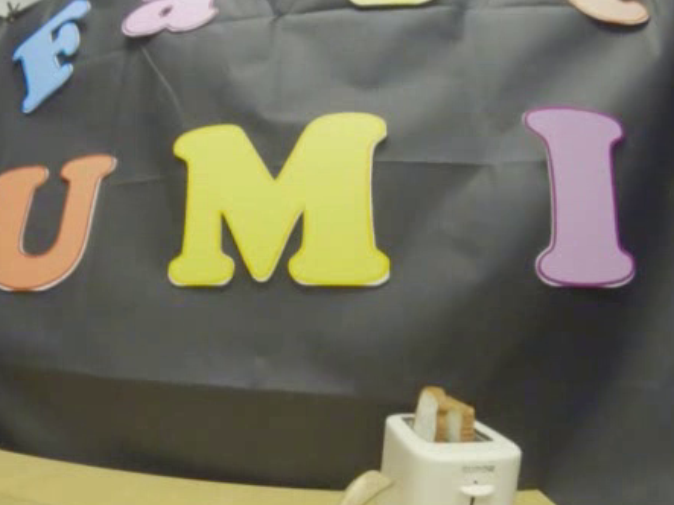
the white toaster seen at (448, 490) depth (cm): 41.9
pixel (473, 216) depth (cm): 67.5
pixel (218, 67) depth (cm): 84.4
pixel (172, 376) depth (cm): 71.9
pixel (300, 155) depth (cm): 75.9
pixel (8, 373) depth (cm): 76.7
